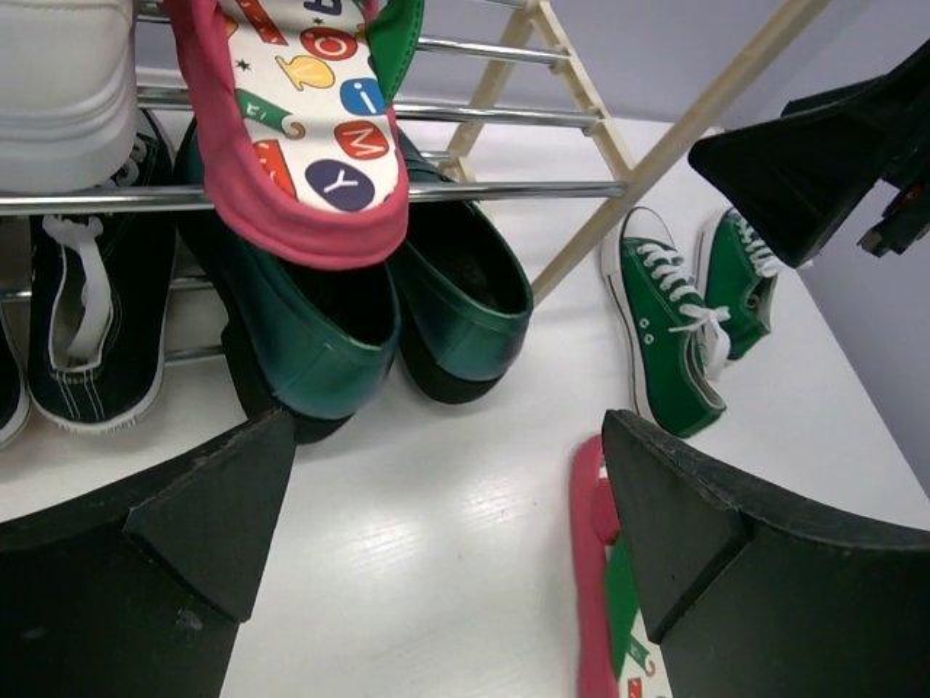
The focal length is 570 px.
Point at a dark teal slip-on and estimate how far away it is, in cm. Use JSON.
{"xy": [311, 335], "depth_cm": 30.5}
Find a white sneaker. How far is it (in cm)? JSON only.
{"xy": [69, 61], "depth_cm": 19.0}
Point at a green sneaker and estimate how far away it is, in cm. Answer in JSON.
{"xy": [679, 342], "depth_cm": 50.3}
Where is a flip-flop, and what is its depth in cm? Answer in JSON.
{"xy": [292, 80], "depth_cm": 23.9}
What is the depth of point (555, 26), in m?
0.405
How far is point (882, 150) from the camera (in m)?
0.204
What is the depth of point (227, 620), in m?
0.109
